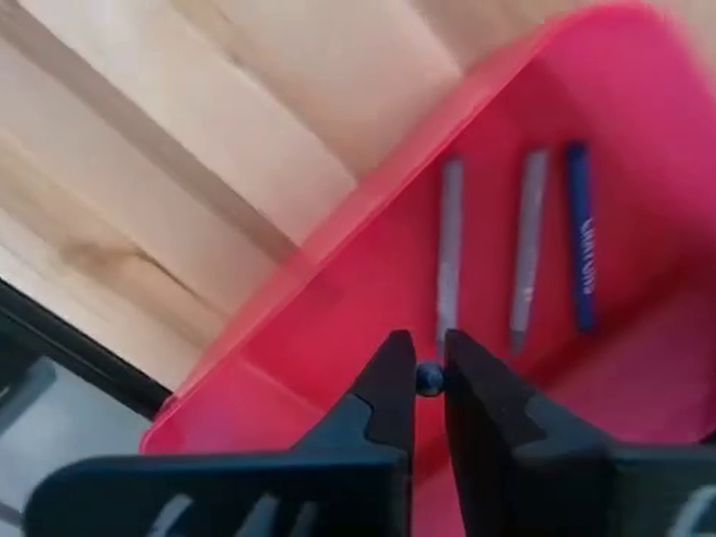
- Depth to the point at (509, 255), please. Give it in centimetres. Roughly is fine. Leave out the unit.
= 19
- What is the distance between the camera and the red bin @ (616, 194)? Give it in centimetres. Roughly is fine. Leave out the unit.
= 18
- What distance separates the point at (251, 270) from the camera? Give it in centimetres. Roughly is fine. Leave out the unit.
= 20
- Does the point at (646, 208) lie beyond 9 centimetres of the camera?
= yes
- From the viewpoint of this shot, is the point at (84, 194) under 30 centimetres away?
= yes
